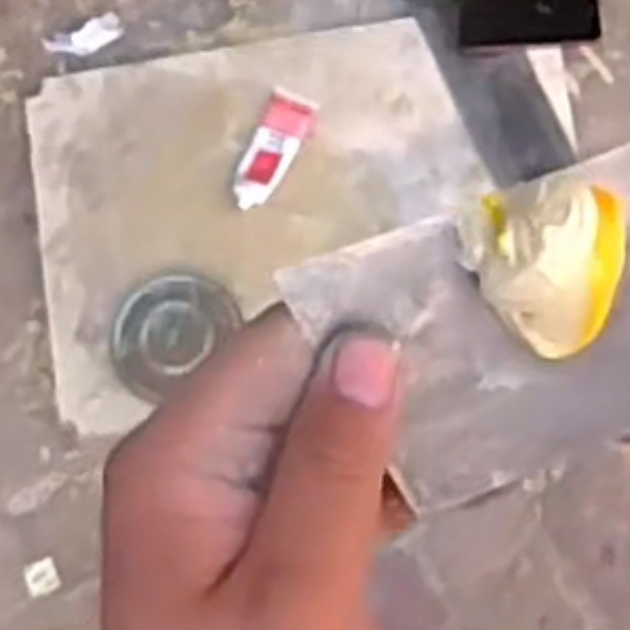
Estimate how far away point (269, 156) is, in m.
1.502
